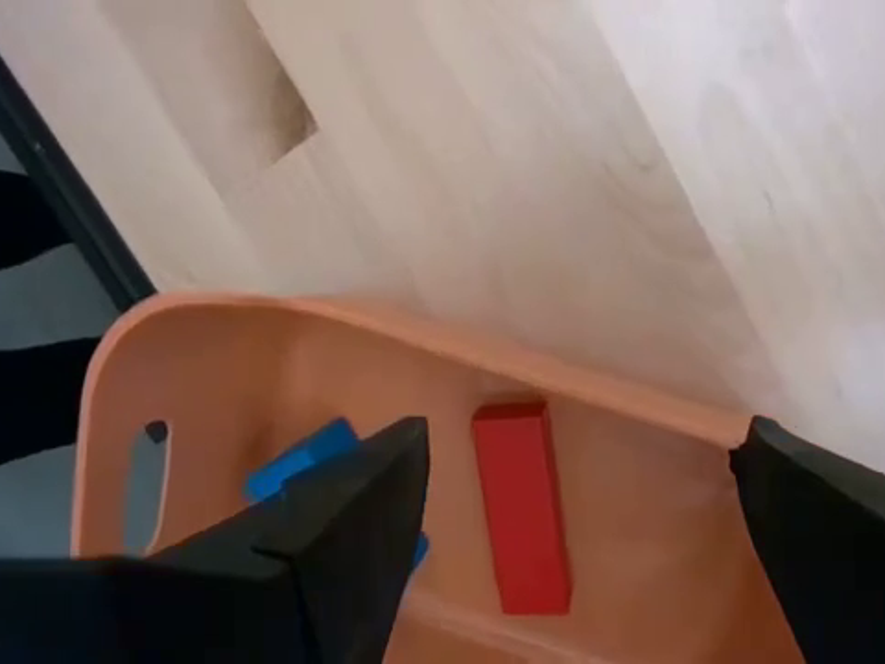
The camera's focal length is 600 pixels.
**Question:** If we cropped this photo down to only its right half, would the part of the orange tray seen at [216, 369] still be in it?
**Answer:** No.

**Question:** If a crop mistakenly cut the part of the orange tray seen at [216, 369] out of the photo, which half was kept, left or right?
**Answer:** Right.

